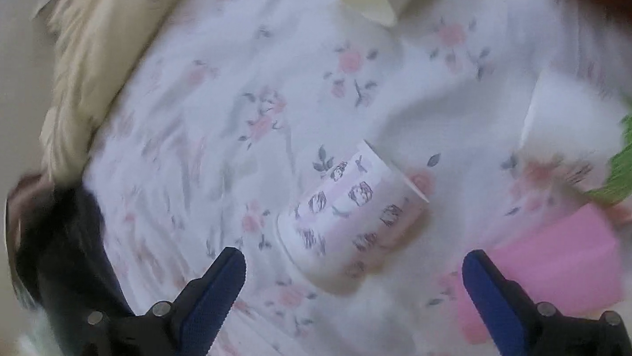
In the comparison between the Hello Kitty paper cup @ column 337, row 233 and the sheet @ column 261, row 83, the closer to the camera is the Hello Kitty paper cup.
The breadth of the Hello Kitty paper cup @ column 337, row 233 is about 5.2 centimeters.
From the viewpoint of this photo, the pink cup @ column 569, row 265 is 9.8 centimeters away.
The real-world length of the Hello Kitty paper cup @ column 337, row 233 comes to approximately 7.2 centimeters.
